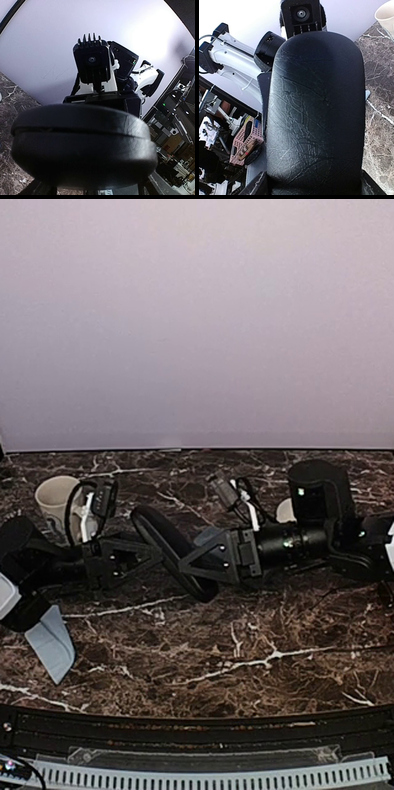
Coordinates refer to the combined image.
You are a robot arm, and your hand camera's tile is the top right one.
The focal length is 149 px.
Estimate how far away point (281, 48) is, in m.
0.092
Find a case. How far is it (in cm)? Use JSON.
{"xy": [317, 112], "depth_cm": 7.8}
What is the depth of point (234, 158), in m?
0.706
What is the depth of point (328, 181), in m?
0.072
